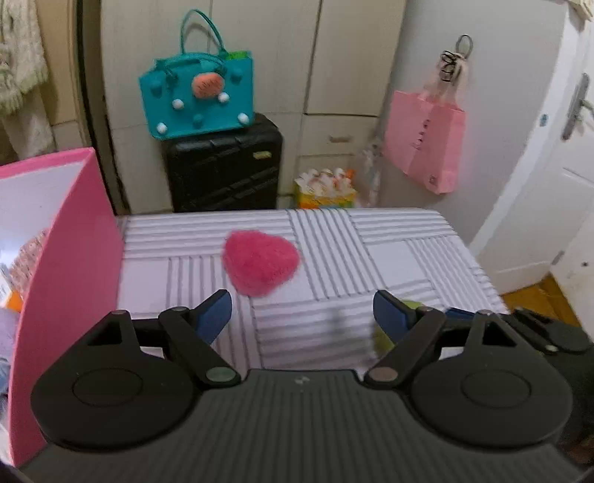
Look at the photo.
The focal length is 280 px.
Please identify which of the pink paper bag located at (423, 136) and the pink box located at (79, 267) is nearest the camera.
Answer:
pink box
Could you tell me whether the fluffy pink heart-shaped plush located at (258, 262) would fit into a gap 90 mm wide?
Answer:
yep
